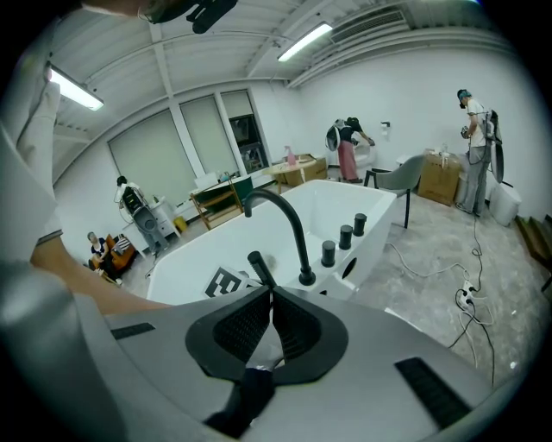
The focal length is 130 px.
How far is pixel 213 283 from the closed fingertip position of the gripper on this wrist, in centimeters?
13.1

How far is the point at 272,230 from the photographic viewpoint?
1.019m

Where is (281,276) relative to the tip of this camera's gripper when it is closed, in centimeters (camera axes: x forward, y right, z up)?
(80.9, 6.0, -35.4)

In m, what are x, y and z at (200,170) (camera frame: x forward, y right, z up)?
(2.456, -1.567, 1.080)

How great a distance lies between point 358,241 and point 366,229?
82 millimetres

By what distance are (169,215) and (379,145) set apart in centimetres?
445.2

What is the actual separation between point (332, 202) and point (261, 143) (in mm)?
2784

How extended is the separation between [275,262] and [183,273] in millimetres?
668

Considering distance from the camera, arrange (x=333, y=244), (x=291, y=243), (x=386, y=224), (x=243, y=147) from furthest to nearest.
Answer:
(x=243, y=147) > (x=291, y=243) > (x=386, y=224) > (x=333, y=244)

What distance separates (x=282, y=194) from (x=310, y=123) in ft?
10.841

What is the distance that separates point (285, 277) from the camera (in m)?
0.903

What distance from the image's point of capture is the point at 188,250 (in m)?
0.744

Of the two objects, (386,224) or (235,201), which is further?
(235,201)

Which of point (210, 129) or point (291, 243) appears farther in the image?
point (210, 129)

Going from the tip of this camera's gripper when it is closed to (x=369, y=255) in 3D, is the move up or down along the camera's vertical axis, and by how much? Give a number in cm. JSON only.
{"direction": "down", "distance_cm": 13.6}

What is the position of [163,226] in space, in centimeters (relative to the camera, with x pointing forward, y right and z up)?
(203.9, -210.3, -10.0)

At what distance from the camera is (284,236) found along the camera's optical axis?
42.78 inches

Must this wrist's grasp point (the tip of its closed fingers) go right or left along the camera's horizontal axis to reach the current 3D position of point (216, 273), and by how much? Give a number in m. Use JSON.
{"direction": "left", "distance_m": 0.087}

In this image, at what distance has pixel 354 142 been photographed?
82.77 inches

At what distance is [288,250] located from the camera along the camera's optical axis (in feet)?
3.593

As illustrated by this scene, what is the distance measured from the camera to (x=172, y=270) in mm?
689

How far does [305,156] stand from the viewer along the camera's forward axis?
7.582 feet

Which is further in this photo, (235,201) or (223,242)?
(235,201)

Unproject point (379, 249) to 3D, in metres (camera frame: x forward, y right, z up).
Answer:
(0.752, 0.733, -0.193)

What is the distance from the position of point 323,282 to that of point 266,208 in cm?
70.3

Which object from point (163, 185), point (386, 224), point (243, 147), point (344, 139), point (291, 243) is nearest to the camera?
point (386, 224)

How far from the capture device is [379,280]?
0.750 m
